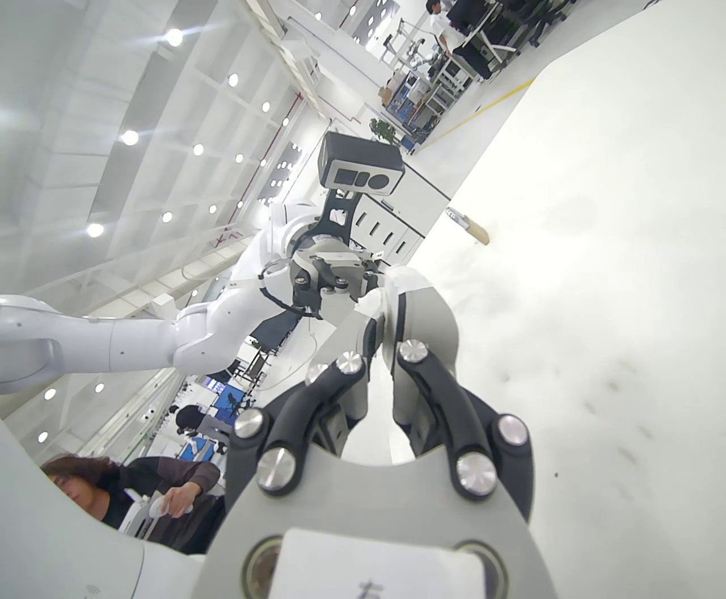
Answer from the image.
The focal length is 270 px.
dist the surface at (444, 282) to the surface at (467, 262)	1.6 inches
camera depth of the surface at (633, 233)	7.0 inches
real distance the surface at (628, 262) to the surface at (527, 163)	9.6 inches
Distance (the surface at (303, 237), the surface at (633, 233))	10.6 inches
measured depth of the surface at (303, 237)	11.2 inches
